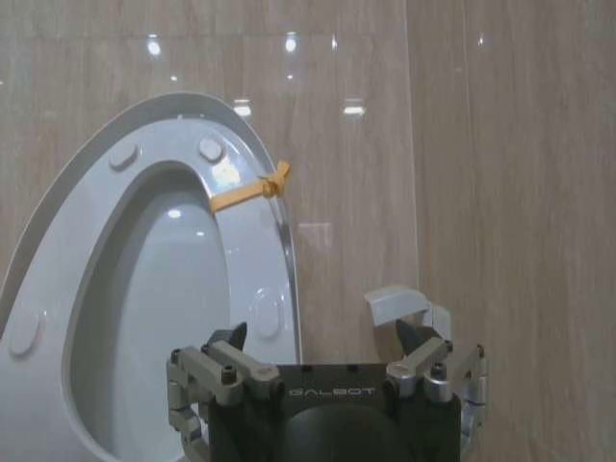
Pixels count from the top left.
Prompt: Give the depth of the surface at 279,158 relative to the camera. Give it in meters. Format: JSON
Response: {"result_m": 0.730}

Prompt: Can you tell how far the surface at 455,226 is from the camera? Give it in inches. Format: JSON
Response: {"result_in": 23.7}

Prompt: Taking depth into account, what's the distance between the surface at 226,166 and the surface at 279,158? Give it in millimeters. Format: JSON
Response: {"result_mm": 292}

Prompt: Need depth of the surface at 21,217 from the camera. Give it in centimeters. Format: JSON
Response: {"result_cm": 70.4}

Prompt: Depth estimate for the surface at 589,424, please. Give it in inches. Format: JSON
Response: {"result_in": 13.0}

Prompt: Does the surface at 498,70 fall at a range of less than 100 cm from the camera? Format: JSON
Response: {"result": true}

